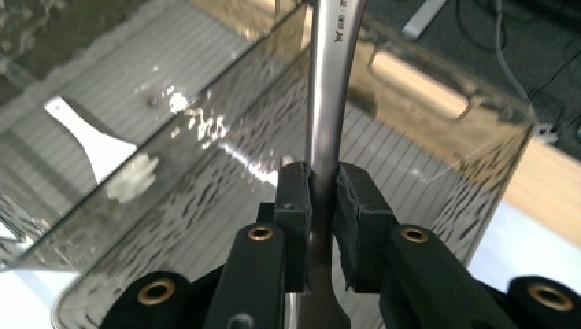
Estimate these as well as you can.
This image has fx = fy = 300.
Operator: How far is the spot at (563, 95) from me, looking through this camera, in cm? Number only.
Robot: 113.6
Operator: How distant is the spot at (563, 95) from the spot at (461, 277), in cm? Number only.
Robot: 151.5
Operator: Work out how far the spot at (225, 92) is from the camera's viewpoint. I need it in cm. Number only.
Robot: 21.0
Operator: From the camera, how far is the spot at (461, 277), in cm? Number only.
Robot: 5.7
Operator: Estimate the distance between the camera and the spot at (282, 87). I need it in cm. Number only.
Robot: 21.3
